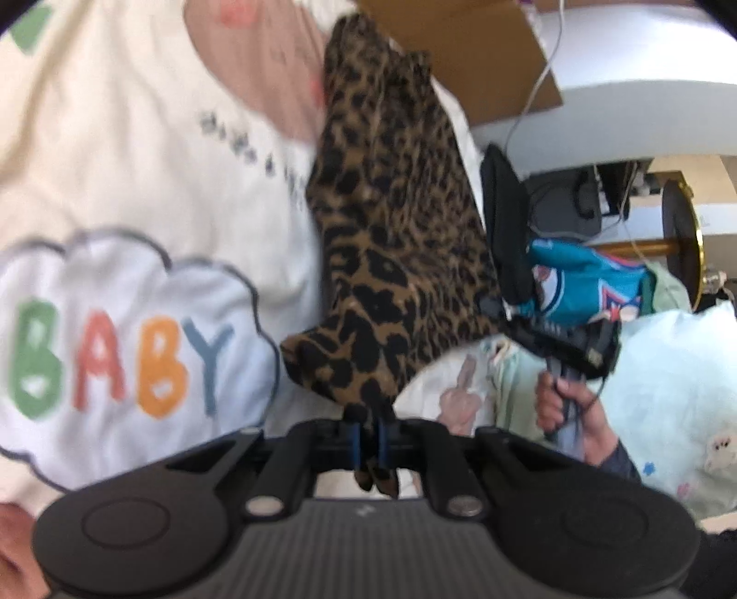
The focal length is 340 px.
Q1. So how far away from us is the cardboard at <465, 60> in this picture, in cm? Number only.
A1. 43.8

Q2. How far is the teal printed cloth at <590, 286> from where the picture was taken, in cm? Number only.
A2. 61.2

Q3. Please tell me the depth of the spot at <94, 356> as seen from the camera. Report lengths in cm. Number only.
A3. 11.6

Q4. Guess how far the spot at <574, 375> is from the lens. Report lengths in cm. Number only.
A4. 38.6

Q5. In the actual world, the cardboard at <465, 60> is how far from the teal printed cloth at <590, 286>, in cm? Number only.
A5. 51.3

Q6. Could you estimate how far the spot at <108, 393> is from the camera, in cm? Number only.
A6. 12.0

